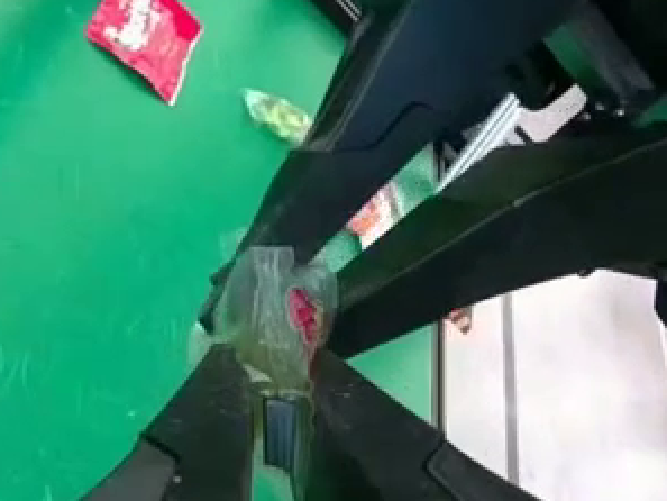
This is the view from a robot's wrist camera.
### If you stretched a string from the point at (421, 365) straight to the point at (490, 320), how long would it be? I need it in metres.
~2.170 metres

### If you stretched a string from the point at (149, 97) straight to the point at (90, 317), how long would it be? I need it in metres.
~0.162 metres

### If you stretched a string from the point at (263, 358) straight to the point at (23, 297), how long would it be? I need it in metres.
~0.275 metres

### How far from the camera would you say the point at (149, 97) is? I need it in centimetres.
~45.5 centimetres

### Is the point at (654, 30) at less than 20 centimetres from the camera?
Yes

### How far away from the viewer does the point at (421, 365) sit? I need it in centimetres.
~61.2 centimetres

